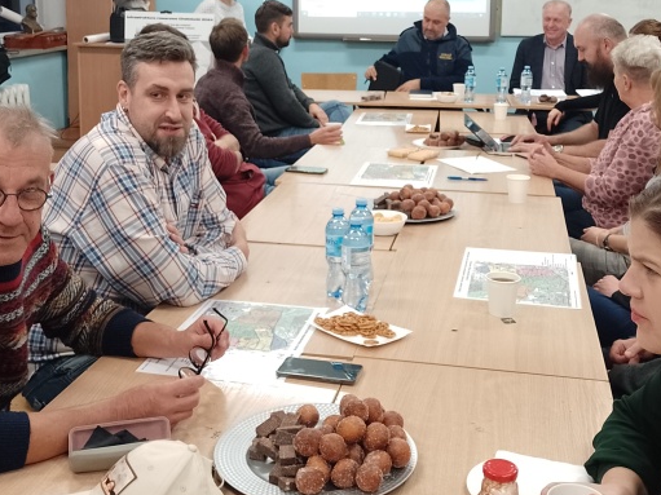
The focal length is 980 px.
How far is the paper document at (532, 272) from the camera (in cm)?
286.7
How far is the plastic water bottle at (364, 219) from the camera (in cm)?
291.6
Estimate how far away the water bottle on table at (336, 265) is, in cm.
270.5
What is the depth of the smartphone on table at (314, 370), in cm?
212.5
